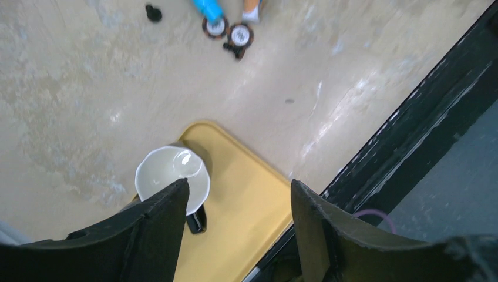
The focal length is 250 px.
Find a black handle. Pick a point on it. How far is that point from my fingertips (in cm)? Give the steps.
Where the fingertips would meet: pixel (239, 184), depth ≈ 14.8 cm
Black handle: pixel (196, 220), depth ≈ 30.1 cm
Forward = object depth − fingertip depth = 30.1 − 14.8 = 15.3 cm
Right of the fingertips ≈ -6.0 cm
Down from the fingertips ≈ 6.7 cm
Total distance = √(forward² + right² + down²) = √(15.3² + (-6.0)² + 6.7²) = 17.7 cm
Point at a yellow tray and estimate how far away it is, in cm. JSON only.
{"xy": [248, 202], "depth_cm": 40.8}
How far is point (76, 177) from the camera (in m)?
0.386
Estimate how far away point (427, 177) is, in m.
0.418
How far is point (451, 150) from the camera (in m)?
0.415
